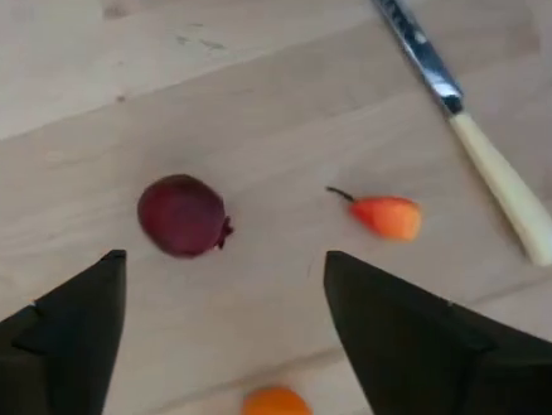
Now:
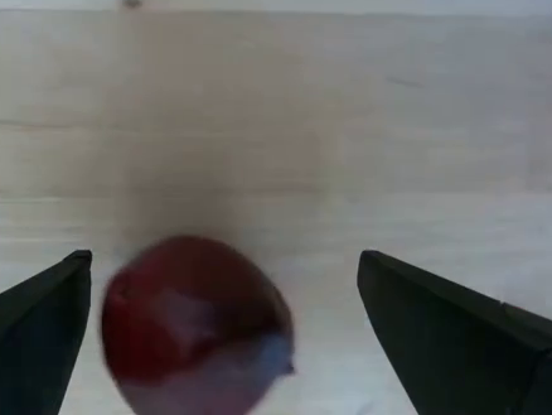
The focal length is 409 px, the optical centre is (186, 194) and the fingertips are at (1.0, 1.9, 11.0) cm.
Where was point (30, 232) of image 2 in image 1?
[109, 207]
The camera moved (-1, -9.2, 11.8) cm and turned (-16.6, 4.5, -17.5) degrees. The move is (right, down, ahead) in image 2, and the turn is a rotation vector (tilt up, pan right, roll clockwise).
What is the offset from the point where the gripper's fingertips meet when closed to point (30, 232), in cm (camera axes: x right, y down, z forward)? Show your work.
Same point in image 1: (109, 207)
Lens distortion: small
Without the rotation = (109, 207) rotated by (16.6, -4.5, 17.5) degrees = (90, 56)
Shift in y = 56 − 232 = -176 px
Pixels from centre = 56 − 194 = -138 px
Depth = (focal length × move down − pixels from centre × move ahead) ÷ shift = (409 × (-9.2) − (-138) × 11.8) ÷ (-176) = (-3762.8 − (-1628.4)) ÷ (-176) = -2134.4 ÷ (-176) = 12.1 cm
Right of the camera = (x − centre x) × depth ÷ focal length = (30 − 186) × 12.1 ÷ 409 = -4.6 cm
Down from the camera = (y − centre y) × depth ÷ focal length = (232 − 194) × 12.1 ÷ 409 = 1.1 cm
From the fingertips = (right, down, depth) − fingertips = (-4.6, 1.1, 12.1) − (1.0, 1.9, 11.0) = (-5.6, -0.8, 1.1) cm
Between the fingers? no
